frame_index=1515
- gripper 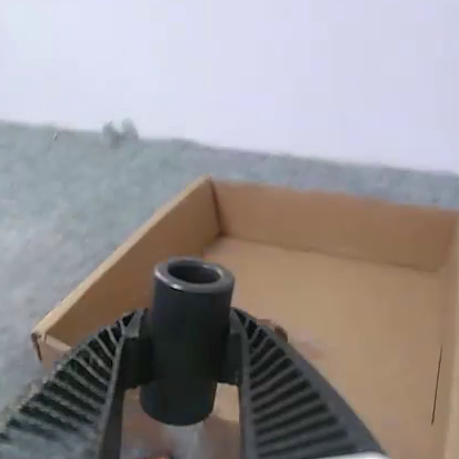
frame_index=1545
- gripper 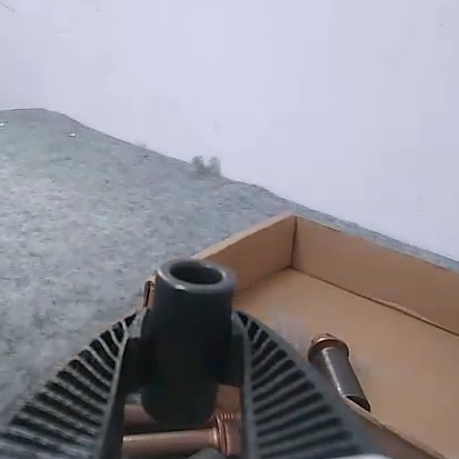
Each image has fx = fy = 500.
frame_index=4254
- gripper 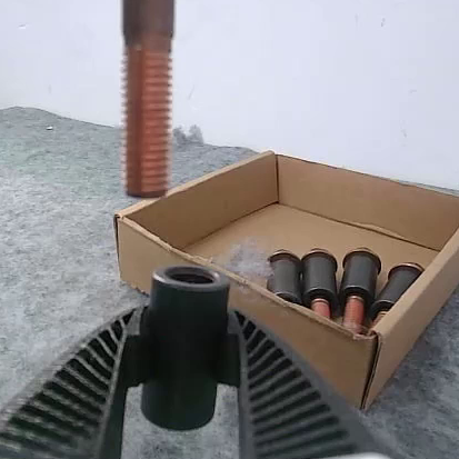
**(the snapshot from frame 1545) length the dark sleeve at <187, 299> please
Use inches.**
1.5

